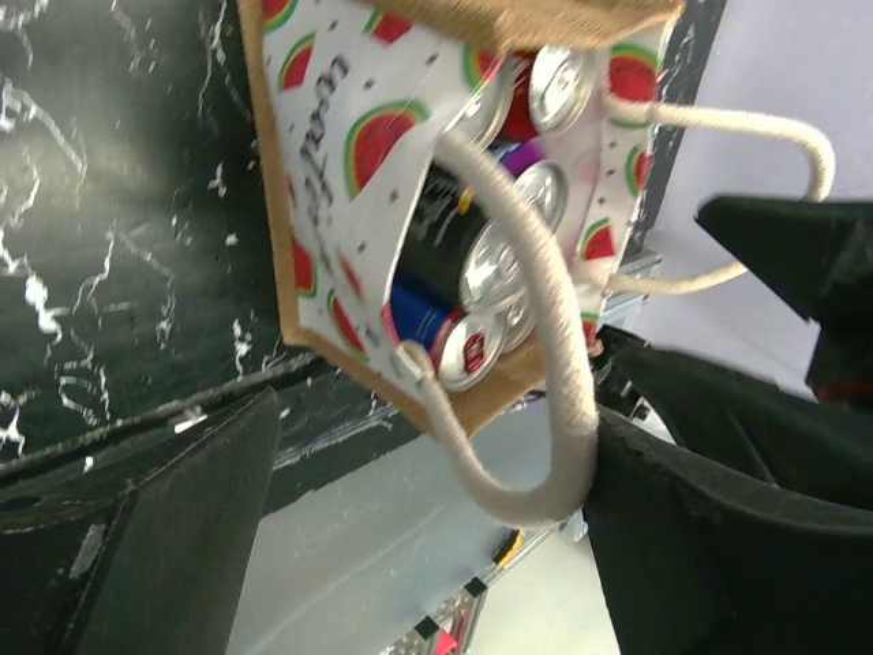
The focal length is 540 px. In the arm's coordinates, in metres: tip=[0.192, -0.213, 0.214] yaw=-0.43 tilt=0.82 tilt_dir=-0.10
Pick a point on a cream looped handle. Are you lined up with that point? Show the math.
Cream looped handle: pixel (547, 504)
Going straight down, the gripper lands at: (144, 202)
Offset right in the image ≈ 0.002 m
Offset up in the image ≈ -0.006 m
Image right, in the arm's axes = (cos(yaw), sin(yaw)) = (cos(-0.43), sin(-0.43)) = (0.909, -0.417)
Image up, in the arm's axes = (-sin(yaw), cos(yaw)) = (0.417, 0.909)
Move = offset right * image right + offset up * image up = 0.002 * (0.909, -0.417) + (-0.006) * (0.417, 0.909) = (-0.001, -0.006) m
Goal = tip + move = (0.192, -0.213) + (-0.001, -0.006) = (0.191, -0.219) m
Distance to move = sqrt((-0.001)^2 + (-0.006)^2) = 0.006 m
Lined up (within 0.02 m)? 0.006 < 0.02, so yes
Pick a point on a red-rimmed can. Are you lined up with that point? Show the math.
Red-rimmed can: pixel (555, 78)
Going straight down, the gripper lands at: (144, 202)
Offset right in the image ≈ 0.162 m
Offset up in the image ≈ 0.051 m
Image right, in the arm's axes = (cos(yaw), sin(yaw)) = (cos(-0.43), sin(-0.43)) = (0.909, -0.417)
Image up, in the arm's axes = (-sin(yaw), cos(yaw)) = (0.417, 0.909)
Move = offset right * image right + offset up * image up = 0.162 * (0.909, -0.417) + 0.051 * (0.417, 0.909) = (0.169, -0.021) m
Goal = tip + move = (0.192, -0.213) + (0.169, -0.021) = (0.361, -0.234) m
Distance to move = sqrt(0.169^2 + (-0.021)^2) = 0.170 m
Lined up (within 0.02 m)? 0.170 >= 0.02, so no
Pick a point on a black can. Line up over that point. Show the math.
Black can: pixel (456, 255)
Going straight down, the gripper lands at: (144, 202)
Offset right in the image ≈ 0.071 m
Offset up in the image ≈ -0.001 m
Image right, in the arm's axes = (cos(yaw), sin(yaw)) = (cos(-0.43), sin(-0.43)) = (0.909, -0.417)
Image up, in the arm's axes = (-sin(yaw), cos(yaw)) = (0.417, 0.909)
Move = offset right * image right + offset up * image up = 0.071 * (0.909, -0.417) + (-0.001) * (0.417, 0.909) = (0.064, -0.031) m
Goal = tip + move = (0.192, -0.213) + (0.064, -0.031) = (0.256, -0.244) m
Distance to move = sqrt(0.064^2 + (-0.031)^2) = 0.071 m
Already lined up (within 0.02 m)? 0.071 >= 0.02, so no
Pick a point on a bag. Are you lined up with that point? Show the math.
Bag: pixel (359, 82)
Going straight down, the gripper lands at: (144, 202)
Offset right in the image ≈ 0.066 m
Offset up in the image ≈ 0.059 m
Image right, in the arm's axes = (cos(yaw), sin(yaw)) = (cos(-0.43), sin(-0.43)) = (0.909, -0.417)
Image up, in the arm's axes = (-sin(yaw), cos(yaw)) = (0.417, 0.909)
Move = offset right * image right + offset up * image up = 0.066 * (0.909, -0.417) + 0.059 * (0.417, 0.909) = (0.085, 0.026) m
Goal = tip + move = (0.192, -0.213) + (0.085, 0.026) = (0.277, -0.187) m
Distance to move = sqrt(0.085^2 + 0.026^2) = 0.089 m
Lined up (within 0.02 m)? 0.089 >= 0.02, so no
